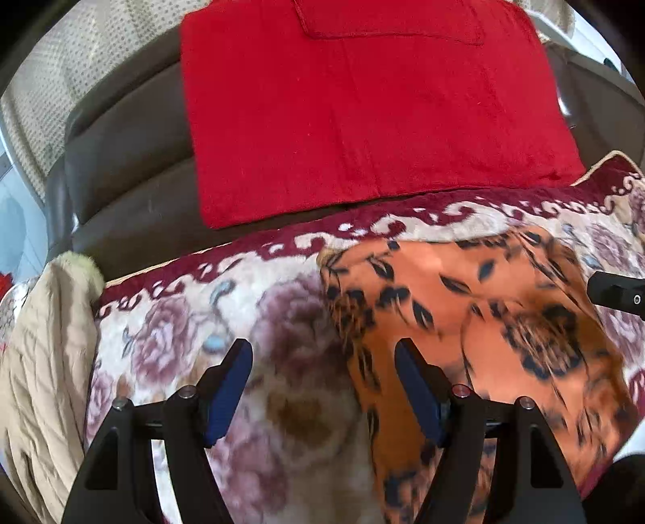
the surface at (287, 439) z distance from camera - 16.6 centimeters.
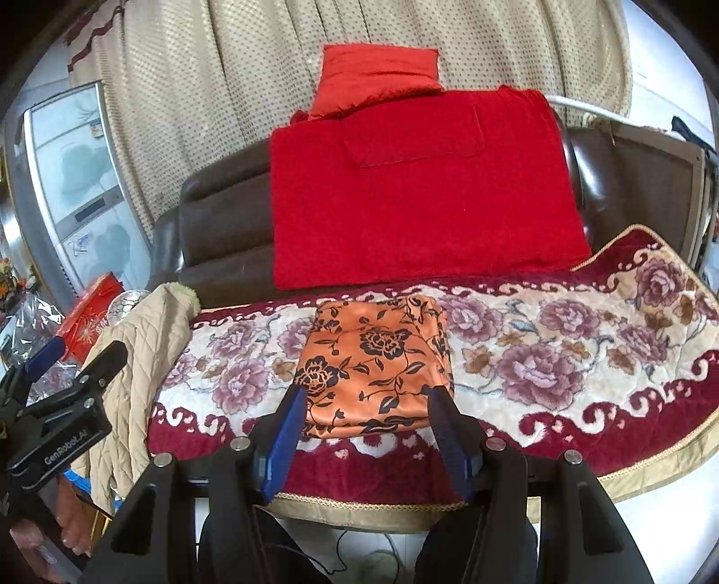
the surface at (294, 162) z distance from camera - 68.9 centimeters.
